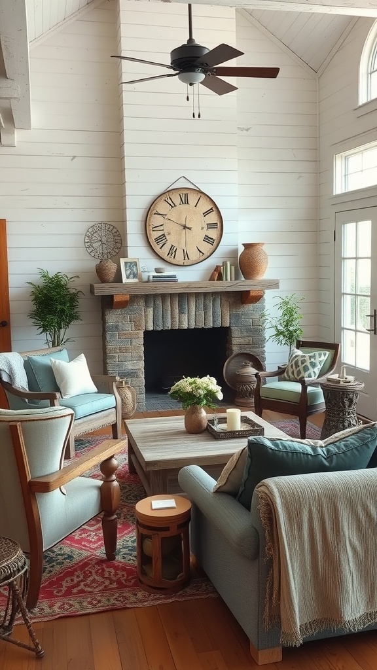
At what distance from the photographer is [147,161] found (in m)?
6.22

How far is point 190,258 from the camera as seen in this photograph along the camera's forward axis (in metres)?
6.39

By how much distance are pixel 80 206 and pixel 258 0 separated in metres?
3.16

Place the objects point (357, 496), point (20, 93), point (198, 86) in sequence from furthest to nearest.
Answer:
point (198, 86)
point (20, 93)
point (357, 496)

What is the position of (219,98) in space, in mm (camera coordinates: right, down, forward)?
(328, -2495, 6336)

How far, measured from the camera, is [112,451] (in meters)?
3.08

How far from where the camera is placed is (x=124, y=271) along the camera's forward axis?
615 cm

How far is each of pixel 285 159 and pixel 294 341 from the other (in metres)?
2.08

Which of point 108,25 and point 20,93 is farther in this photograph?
point 108,25

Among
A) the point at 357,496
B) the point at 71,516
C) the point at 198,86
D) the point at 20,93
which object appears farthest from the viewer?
the point at 198,86

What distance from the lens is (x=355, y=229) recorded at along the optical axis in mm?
6098

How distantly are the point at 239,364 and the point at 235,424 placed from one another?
269cm

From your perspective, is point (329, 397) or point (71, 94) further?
point (71, 94)

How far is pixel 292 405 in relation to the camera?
203 inches

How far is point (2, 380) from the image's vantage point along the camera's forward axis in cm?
469

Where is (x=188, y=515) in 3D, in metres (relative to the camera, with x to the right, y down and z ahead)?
(0.00, 0.84, 2.77)

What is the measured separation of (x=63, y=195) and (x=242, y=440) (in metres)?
3.63

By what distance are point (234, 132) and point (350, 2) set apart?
9.27ft

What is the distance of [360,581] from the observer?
2242mm

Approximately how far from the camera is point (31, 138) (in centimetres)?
613

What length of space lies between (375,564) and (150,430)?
207cm

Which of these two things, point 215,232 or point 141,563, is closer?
point 141,563

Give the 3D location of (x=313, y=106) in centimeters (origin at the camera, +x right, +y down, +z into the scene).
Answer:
(142, -258, 680)
